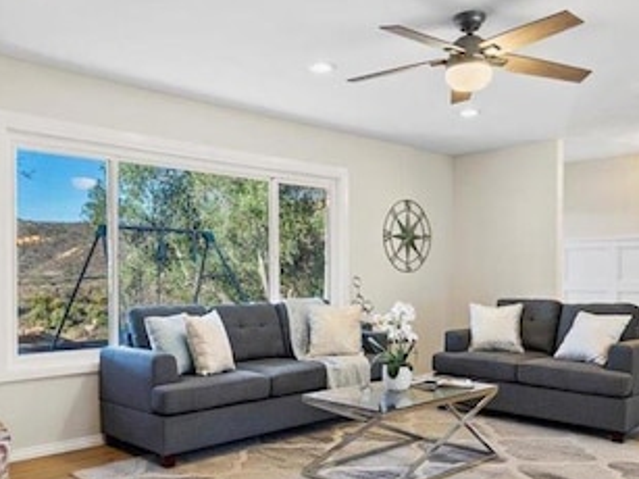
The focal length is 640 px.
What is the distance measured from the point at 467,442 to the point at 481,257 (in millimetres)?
3079

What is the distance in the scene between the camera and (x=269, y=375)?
418cm

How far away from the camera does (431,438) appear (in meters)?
4.21

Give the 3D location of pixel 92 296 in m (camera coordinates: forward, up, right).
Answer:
(4.52, -0.41, -1.56)

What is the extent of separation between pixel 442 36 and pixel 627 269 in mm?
4597

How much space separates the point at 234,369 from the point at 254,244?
146 centimetres

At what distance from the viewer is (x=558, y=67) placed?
3278mm

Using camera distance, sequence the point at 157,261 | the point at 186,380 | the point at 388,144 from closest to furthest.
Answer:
1. the point at 186,380
2. the point at 157,261
3. the point at 388,144

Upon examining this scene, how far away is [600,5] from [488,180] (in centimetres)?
373

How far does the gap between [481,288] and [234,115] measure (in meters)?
3.25

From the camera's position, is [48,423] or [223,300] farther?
[223,300]

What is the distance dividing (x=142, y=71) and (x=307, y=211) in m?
2.04

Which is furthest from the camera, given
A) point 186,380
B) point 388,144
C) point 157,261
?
point 388,144

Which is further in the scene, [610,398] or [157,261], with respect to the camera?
[157,261]

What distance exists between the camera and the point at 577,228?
24.7ft

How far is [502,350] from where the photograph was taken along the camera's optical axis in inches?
206

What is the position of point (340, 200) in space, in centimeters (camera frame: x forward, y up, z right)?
(604, 33, 20)

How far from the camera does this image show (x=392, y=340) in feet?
12.2

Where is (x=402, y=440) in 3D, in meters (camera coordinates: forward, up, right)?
(4.17, -1.35, 0.56)

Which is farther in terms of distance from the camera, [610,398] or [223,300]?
[223,300]

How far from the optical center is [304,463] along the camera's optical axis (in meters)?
3.73

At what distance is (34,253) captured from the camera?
14.0 ft

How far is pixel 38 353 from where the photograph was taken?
4.22 meters
